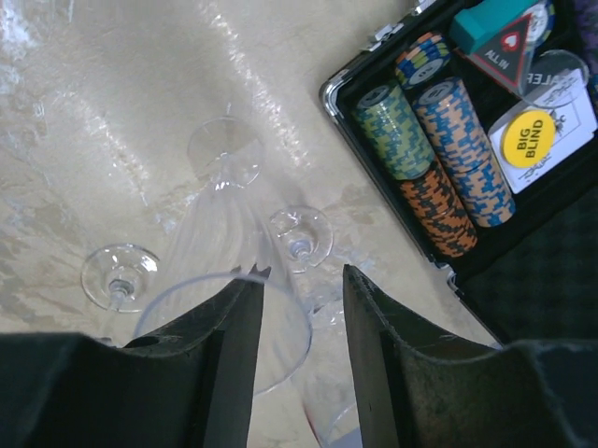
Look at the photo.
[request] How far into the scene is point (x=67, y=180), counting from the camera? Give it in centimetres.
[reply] 27.4 cm.
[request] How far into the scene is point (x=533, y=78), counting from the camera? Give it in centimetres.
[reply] 30.7 cm.
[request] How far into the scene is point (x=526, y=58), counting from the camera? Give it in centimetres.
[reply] 29.3 cm.
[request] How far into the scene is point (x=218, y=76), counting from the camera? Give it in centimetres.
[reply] 26.9 cm.
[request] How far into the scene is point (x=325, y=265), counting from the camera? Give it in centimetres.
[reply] 36.2 cm.
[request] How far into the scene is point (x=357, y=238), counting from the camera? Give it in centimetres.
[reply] 35.7 cm.
